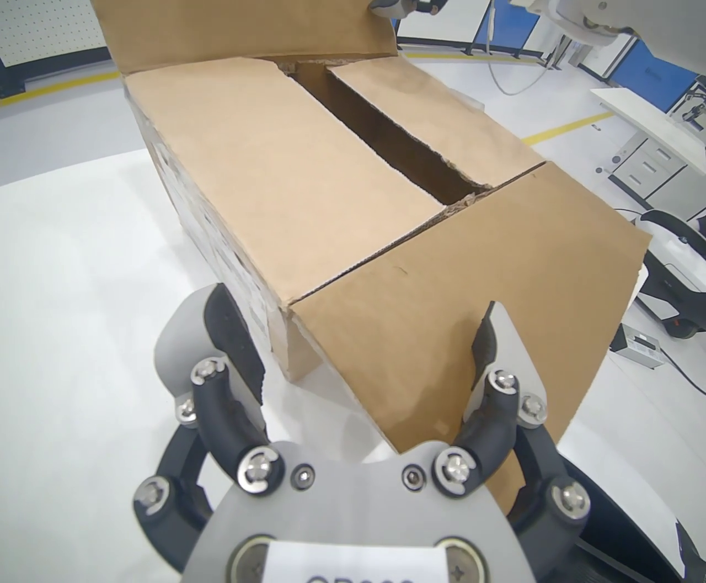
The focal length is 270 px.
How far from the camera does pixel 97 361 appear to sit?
221 mm

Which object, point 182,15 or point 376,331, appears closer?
point 376,331

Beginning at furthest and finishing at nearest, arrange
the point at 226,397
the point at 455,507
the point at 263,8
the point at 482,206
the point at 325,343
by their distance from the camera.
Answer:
the point at 263,8
the point at 482,206
the point at 325,343
the point at 226,397
the point at 455,507

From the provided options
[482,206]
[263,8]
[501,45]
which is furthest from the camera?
[501,45]

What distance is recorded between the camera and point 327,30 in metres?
0.257

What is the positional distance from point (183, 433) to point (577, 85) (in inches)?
232.33

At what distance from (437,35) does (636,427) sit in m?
3.761

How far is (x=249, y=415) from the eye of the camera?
0.079m

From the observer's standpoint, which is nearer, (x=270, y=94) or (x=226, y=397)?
(x=226, y=397)

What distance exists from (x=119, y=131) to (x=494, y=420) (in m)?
1.860

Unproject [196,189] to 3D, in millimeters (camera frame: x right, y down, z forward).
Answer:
(-94, -59, 147)

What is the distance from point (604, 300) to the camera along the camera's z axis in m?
0.157

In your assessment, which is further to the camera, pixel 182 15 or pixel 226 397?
pixel 182 15

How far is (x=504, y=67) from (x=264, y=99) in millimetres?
4593

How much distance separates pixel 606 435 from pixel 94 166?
1.696m

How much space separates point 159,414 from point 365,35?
1.424 feet

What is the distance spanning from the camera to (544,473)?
6.6 centimetres

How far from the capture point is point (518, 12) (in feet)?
9.410

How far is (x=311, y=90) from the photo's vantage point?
275mm

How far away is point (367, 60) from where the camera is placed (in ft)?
0.944

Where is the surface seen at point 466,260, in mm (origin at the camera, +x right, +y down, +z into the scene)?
(58, -17, 143)

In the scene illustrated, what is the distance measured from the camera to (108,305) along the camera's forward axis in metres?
0.247

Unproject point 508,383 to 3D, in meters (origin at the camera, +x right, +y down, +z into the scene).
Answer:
(0.047, 0.029, 0.083)
